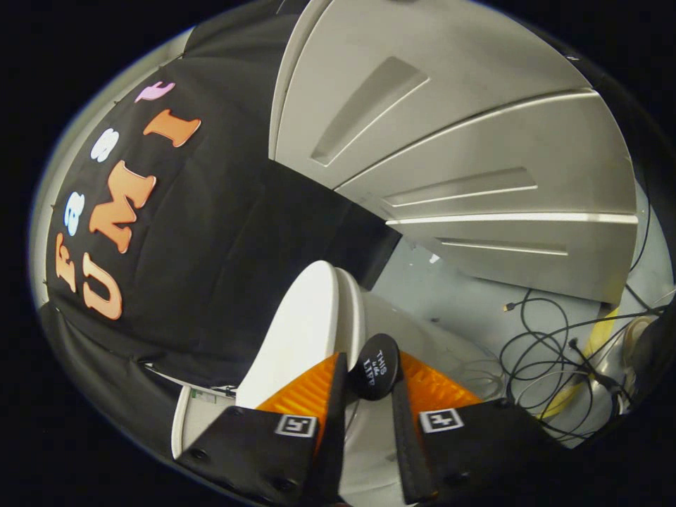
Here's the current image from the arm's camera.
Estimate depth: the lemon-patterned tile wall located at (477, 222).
This photo doesn't show any lemon-patterned tile wall.

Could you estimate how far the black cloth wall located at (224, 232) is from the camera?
Somewhere near 34.2 in.

